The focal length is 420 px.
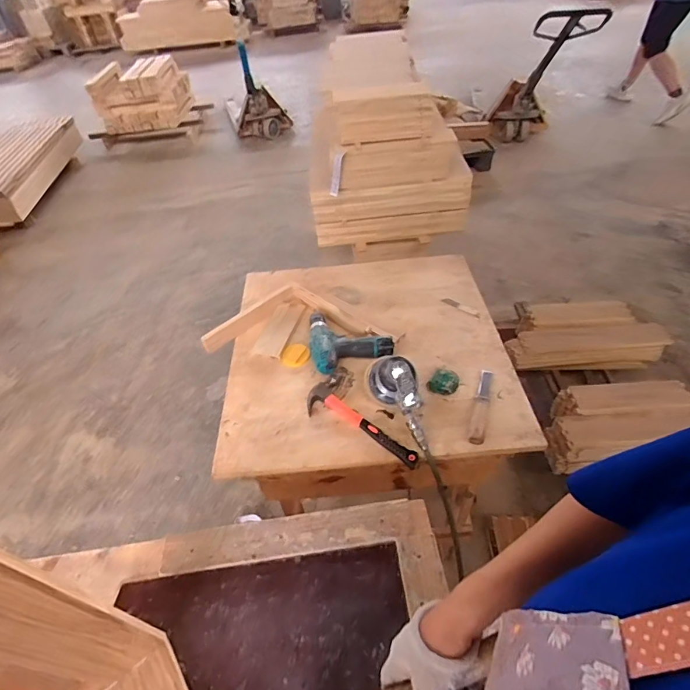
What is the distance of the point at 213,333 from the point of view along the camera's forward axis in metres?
1.028

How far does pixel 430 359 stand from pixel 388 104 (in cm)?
110.3

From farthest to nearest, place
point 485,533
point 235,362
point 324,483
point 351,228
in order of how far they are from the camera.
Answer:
point 351,228 → point 485,533 → point 235,362 → point 324,483

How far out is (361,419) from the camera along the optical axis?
0.864 meters

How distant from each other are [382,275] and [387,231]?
0.761 m

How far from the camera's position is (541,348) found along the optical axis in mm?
1663

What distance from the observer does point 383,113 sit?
159.5 cm

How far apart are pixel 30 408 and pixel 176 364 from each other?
652mm

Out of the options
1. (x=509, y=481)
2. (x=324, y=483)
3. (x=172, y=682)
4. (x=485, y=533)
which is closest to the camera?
(x=172, y=682)

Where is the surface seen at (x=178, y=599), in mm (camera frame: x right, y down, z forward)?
(-252, 384, 635)

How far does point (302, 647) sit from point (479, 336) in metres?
0.745

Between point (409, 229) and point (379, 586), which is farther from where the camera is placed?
point (409, 229)

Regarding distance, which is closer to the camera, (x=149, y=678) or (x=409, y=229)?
(x=149, y=678)

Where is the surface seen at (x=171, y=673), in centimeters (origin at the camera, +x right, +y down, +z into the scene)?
(-23.2, 43.9, 56.3)

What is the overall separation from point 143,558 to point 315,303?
0.670 metres

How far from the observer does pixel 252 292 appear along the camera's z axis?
1.192 metres

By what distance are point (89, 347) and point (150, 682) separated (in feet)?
6.790

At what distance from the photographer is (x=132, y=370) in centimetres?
198.3

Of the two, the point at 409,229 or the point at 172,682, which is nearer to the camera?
the point at 172,682

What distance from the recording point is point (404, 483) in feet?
2.944

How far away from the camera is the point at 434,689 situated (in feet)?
1.278

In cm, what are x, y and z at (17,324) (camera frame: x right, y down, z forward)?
(-181.3, -11.4, 232.8)

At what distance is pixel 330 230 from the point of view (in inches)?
73.30
